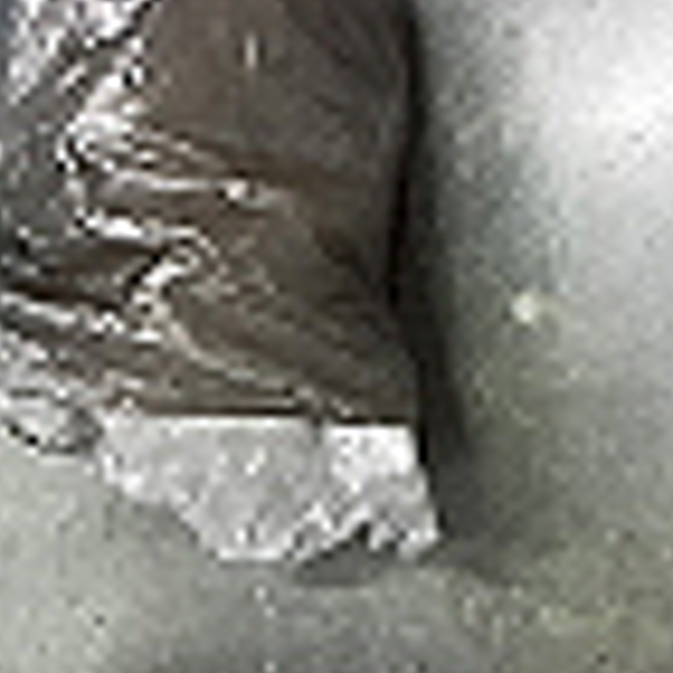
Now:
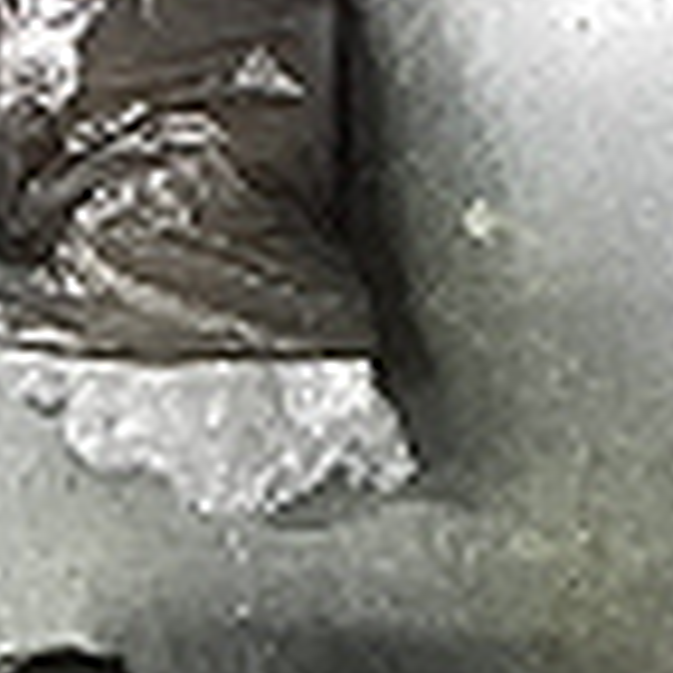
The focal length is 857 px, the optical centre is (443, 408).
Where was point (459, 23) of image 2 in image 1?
[518, 129]
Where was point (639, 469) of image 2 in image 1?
[669, 551]
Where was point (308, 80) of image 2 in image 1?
[375, 164]
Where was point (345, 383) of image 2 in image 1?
[383, 449]
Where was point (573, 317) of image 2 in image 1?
[611, 402]
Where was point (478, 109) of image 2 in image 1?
[532, 206]
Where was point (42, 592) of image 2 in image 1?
[65, 641]
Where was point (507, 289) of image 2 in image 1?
[549, 372]
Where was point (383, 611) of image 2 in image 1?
out of view
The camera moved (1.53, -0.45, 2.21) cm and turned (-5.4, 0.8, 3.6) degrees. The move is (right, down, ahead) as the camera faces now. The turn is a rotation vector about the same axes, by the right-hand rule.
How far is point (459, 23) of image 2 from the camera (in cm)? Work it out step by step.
Match in image 1: (518, 129)
Lens distortion: small
Without the rotation = (518, 129) rotated by (5.4, -0.8, -3.6) degrees = (488, 33)
Shift in x = 488 − 459 = 29 px
Pixels from centre = 488 − 443 = 45 px
Depth = (focal length × move right − pixels from centre × move ahead) ÷ shift = (857 × 1.53 − 45 × 2.21) ÷ 29 = (1311.21 − 99.45) ÷ 29 = 1211.76 ÷ 29 = 41.8 cm
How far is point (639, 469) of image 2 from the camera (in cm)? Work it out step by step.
Match in image 1: (669, 551)
Lens distortion: small
Without the rotation = (669, 551) rotated by (5.4, -0.8, -3.6) degrees = (660, 455)
Shift in x = 660 − 639 = 21 px
Pixels from centre = 660 − 443 = 217 px
Depth = (focal length × move right − pixels from centre × move ahead) ÷ shift = (857 × 1.53 − 217 × 2.21) ÷ 21 = (1311.21 − 479.57) ÷ 21 = 831.64 ÷ 21 = 39.6 cm
